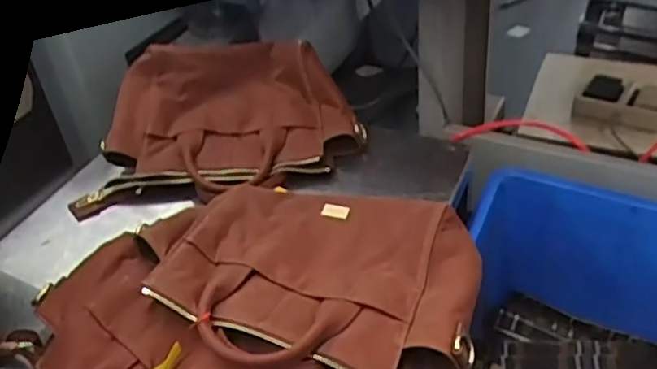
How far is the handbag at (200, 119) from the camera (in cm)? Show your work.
Edge pixels: (69, 207), (365, 128)
Real span ≈ 38.6 cm
Span in pixels = sqrt((365 - 69)^2 + (207 - 128)^2) = 306 px
Focal length ≈ 640 px
Depth = focal length * real span / span in pixels = 640 * 38.6 / 306 = 80.7 cm
